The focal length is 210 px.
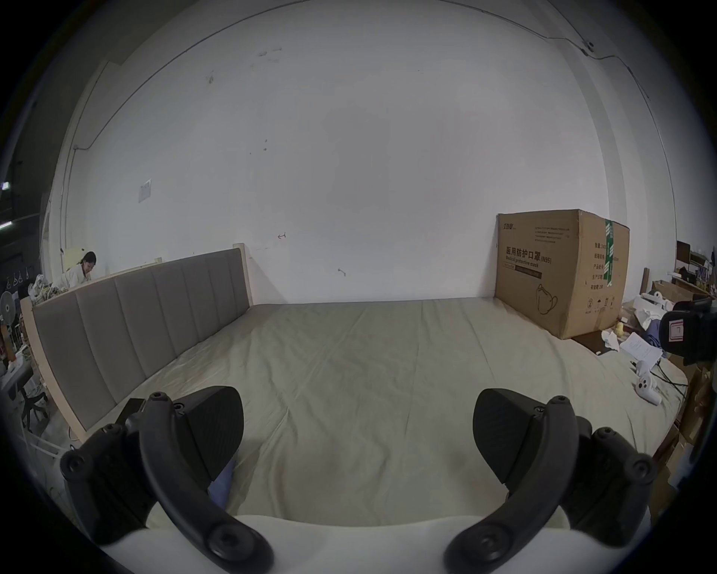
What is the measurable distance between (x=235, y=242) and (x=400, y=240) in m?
0.992

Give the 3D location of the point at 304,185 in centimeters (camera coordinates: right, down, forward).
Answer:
(-29.9, -56.4, 105.8)

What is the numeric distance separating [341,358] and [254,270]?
2.864 ft

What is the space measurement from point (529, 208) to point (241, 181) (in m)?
1.800

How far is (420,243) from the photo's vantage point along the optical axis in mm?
1111

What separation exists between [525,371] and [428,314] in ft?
1.728

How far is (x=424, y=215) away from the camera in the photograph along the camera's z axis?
106.9 centimetres

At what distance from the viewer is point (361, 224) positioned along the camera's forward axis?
1102 mm

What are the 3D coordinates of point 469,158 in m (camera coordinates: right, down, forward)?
(0.633, -0.741, 0.957)

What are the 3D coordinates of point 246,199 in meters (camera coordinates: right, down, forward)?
(-0.673, -0.528, 1.086)

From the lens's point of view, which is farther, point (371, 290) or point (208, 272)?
point (371, 290)

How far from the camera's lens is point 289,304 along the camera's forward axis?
46.39 inches

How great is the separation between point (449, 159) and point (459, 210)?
0.300 metres

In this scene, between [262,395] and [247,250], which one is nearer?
[262,395]

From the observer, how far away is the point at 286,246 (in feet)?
3.773

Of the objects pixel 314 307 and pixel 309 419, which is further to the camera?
pixel 314 307

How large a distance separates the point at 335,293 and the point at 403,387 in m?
0.795

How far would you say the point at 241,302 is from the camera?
1.085 meters

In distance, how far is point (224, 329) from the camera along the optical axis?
86.5 centimetres

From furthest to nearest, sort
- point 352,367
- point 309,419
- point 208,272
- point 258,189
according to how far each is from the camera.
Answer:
1. point 258,189
2. point 208,272
3. point 352,367
4. point 309,419

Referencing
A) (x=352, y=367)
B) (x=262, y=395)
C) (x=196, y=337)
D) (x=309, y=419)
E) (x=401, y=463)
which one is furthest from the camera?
(x=196, y=337)

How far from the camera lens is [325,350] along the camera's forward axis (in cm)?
67.9

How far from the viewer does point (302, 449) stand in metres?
0.311
